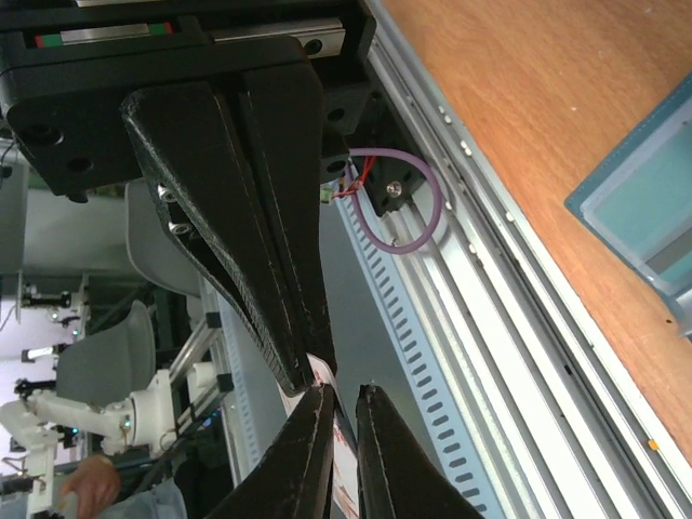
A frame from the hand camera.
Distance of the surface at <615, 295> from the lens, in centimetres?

25

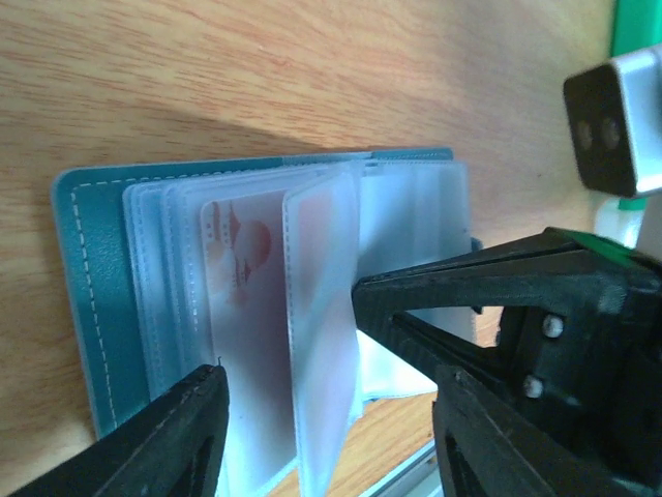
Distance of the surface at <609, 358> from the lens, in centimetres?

11

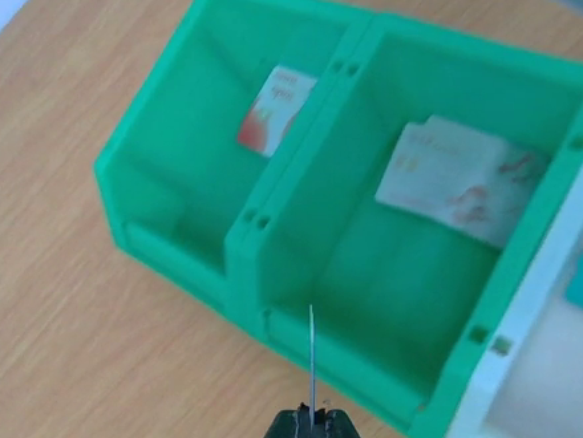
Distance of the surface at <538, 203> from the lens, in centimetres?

21

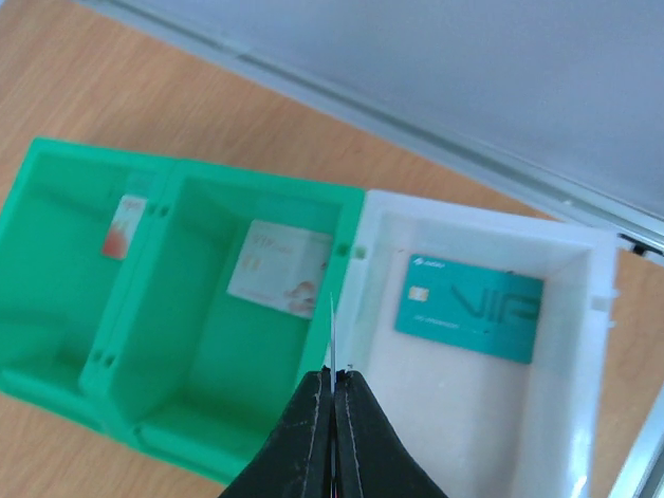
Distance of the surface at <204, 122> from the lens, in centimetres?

35

